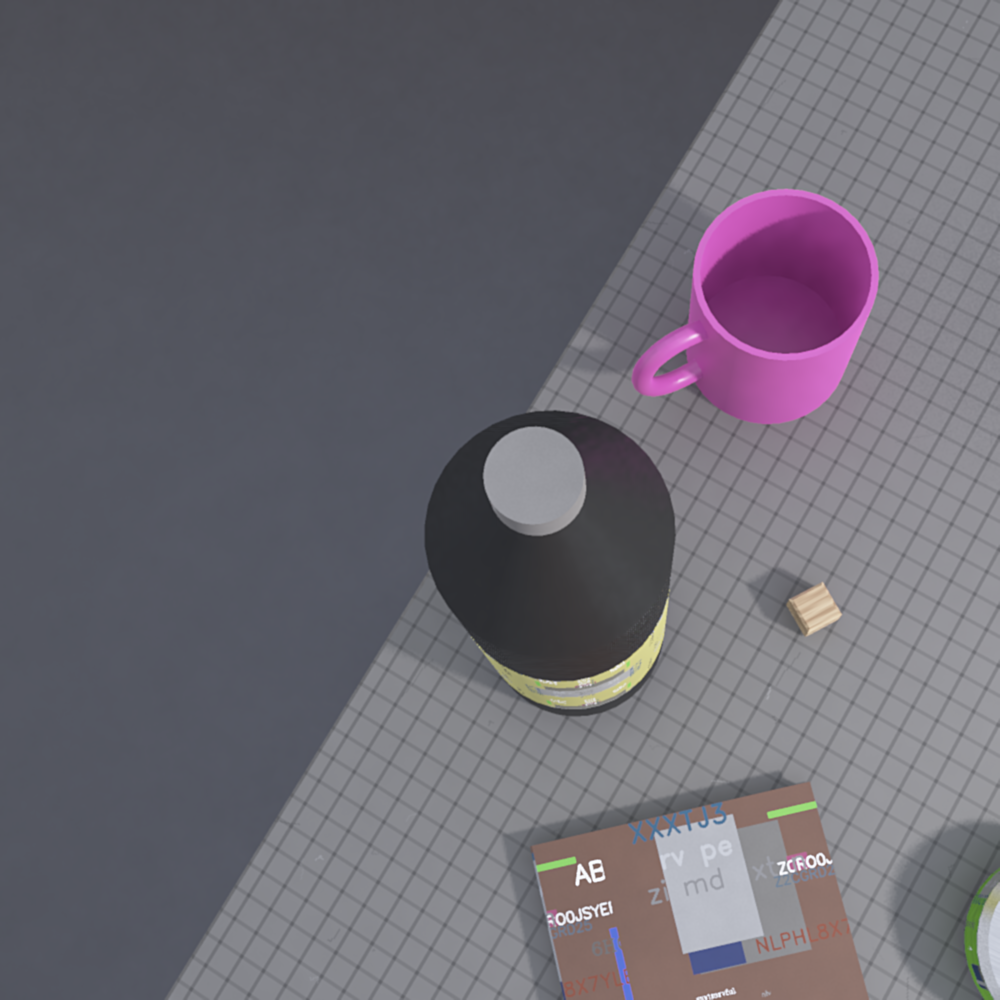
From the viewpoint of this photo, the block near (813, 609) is 71.1 centimeters away.
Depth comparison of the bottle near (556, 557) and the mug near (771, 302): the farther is the mug.
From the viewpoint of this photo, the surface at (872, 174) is 77.9 centimeters away.
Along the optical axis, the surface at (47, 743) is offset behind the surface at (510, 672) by 102.0 centimeters.
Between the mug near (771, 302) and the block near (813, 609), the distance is 16.5 centimeters.
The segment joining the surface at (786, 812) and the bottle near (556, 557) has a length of 29.2 centimeters.
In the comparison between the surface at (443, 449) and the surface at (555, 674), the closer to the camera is the surface at (555, 674).
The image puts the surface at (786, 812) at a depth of 69.6 centimeters.
